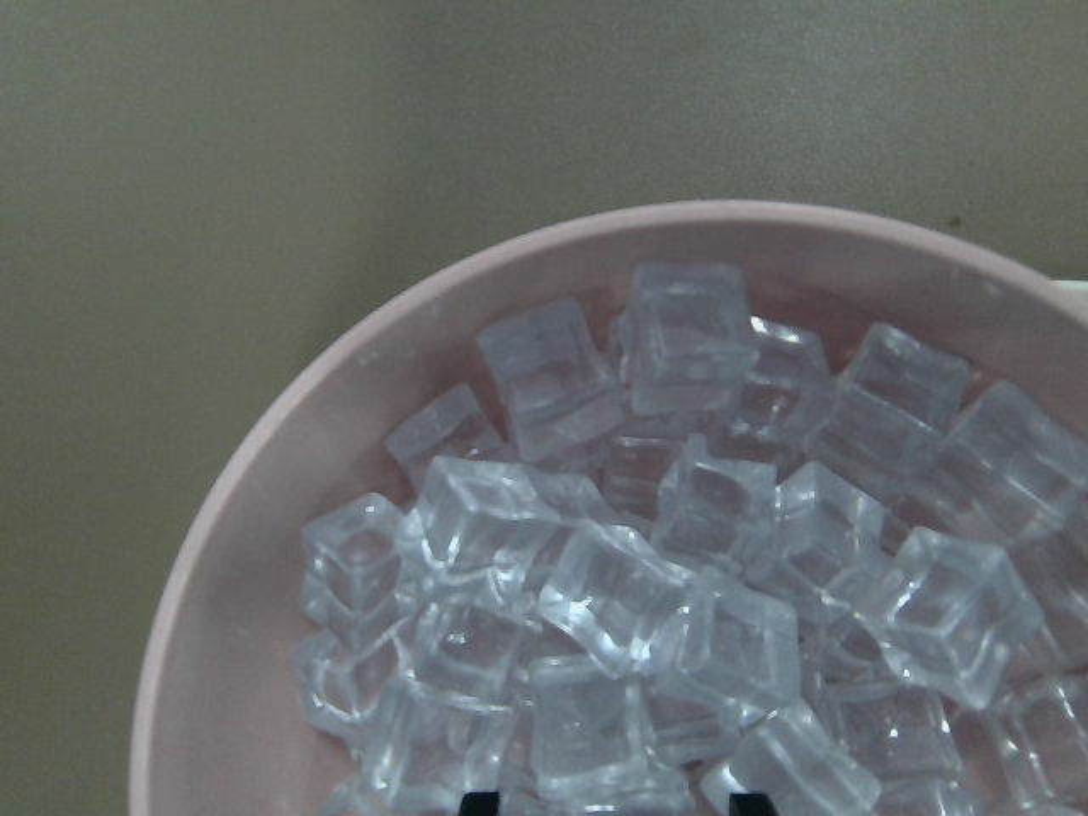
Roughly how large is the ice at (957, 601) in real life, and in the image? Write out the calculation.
Real span: about 3.1 cm
Endpoints: (905, 680), (994, 546)
Span in pixels = sqrt((994 - 905)^2 + (680 - 546)^2) = 161 px
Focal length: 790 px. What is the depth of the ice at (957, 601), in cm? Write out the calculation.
Depth = focal length * real span / span in pixels = 790 * 3.1 / 161 = 15.2 cm
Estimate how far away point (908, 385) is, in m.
0.149
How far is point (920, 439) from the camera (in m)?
0.150
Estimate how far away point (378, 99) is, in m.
0.246
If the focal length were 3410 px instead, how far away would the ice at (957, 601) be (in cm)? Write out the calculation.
Depth = focal length * real span / span in pixels = 3410 * 3.1 / 161 = 65.7 cm
